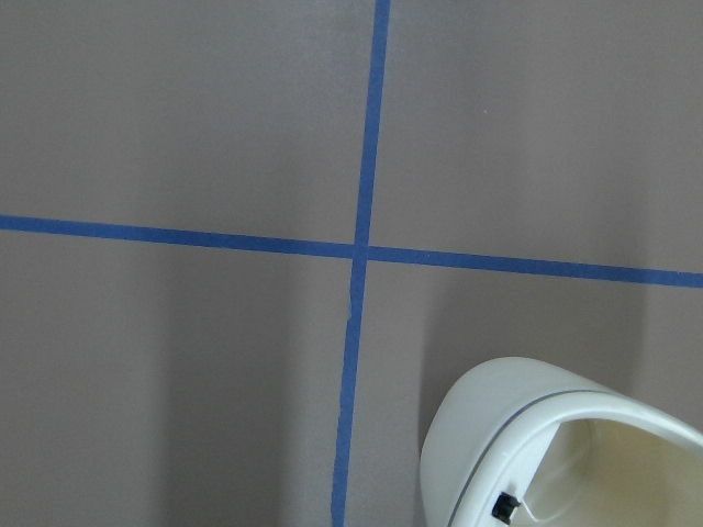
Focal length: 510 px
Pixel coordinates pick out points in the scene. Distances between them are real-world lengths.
### How far off is the point at (531,440) from the point at (241,293)?
approx. 21.4 centimeters

### how far the point at (25,416) from the point at (615,473)
approx. 40.7 centimeters

### Which is further off, the point at (448,381) or the point at (531,440)?
the point at (448,381)

### Say the depth of the point at (25,416).
approx. 35.6 centimeters

### Camera-to-point at (168,360) range?
approx. 35.5 centimeters

### Could you estimate how far the point at (241,293) is from the camera?
approx. 35.4 centimeters

### Depth reading at the point at (615,473)?
approx. 33.7 centimeters

